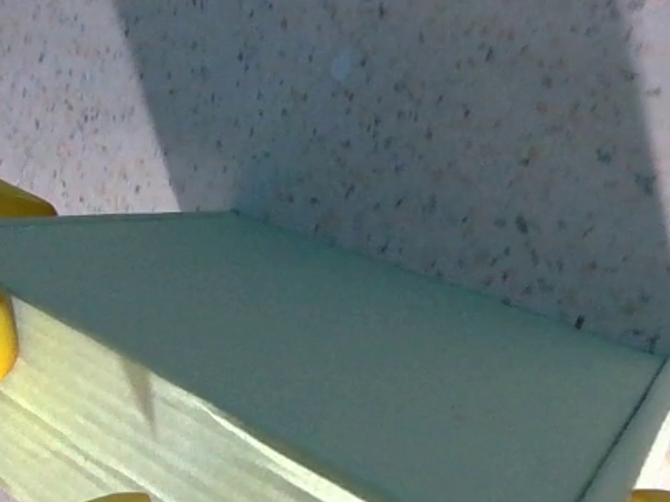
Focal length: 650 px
depth from camera for the box at (342, 378)
Seen from the camera, the box at (342, 378) lies at a depth of 0.110 meters.
How much distance separates the camera from the surface at (599, 416)?
Along the camera's viewing axis, the surface at (599, 416) is 0.111 meters out.
what is distance between the surface at (145, 300) and the surface at (169, 292)
The real-world distance between the surface at (145, 300) and the surface at (169, 292) is approximately 0.008 meters.
What's the spatial distance between the surface at (599, 416) and the box at (342, 378)?
The Euclidean distance from the surface at (599, 416) to the box at (342, 378) measures 0.046 meters.
What's the distance from my viewpoint to the surface at (254, 106)?
As far as I can tell, the surface at (254, 106) is 0.217 meters from the camera.
